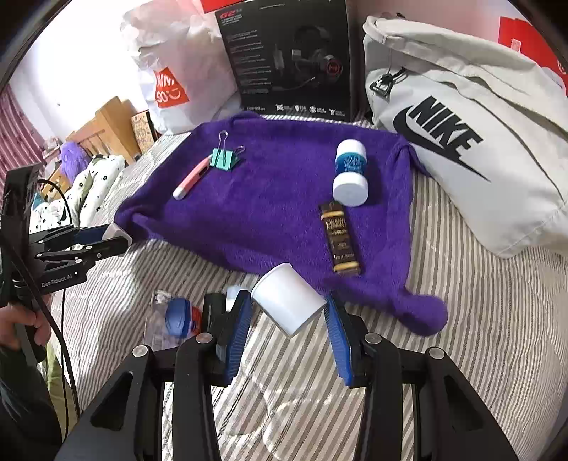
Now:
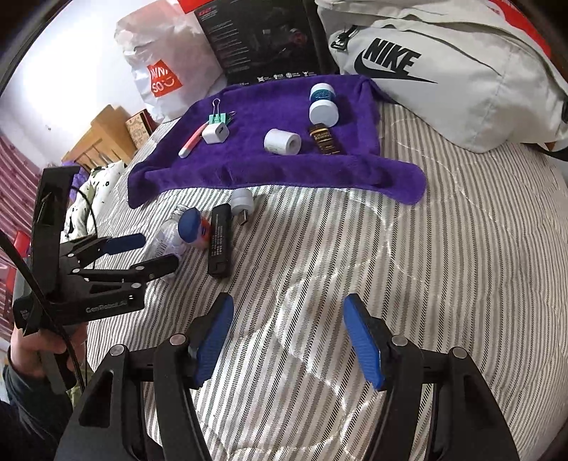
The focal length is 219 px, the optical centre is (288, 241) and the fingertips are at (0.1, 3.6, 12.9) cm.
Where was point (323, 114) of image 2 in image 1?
[349, 192]
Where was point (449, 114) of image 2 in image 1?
[490, 219]
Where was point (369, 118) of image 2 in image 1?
[403, 210]
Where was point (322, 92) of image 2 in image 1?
[353, 158]
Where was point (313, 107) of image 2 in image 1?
[339, 182]
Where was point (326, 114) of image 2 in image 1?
[353, 192]
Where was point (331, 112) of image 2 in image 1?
[360, 192]
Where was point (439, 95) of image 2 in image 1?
[488, 195]
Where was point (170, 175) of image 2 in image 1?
[160, 229]
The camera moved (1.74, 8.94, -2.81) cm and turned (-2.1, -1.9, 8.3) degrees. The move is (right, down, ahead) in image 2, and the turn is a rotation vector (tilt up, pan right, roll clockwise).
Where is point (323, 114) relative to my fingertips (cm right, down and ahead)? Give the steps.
In image 1: (349, 192)
Lens distortion: too large to triangulate
Depth ≈ 23.0 cm
Right of the camera ≈ 4.2 cm
Down from the camera ≈ -15.4 cm
Offset = (right, down, depth) − fingertips = (4.2, -15.4, 23.0) − (0.1, 3.6, 12.9) = (4.1, -19.0, 10.1) cm
Between the fingers? no
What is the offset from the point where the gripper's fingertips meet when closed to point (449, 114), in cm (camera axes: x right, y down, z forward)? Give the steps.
In image 1: (490, 219)
Lens distortion: too large to triangulate
Depth ≈ 16.8 cm
Right of the camera ≈ 18.6 cm
Down from the camera ≈ -14.7 cm
Offset = (right, down, depth) − fingertips = (18.6, -14.7, 16.8) − (0.1, 3.6, 12.9) = (18.5, -18.3, 3.9) cm
Between the fingers? no
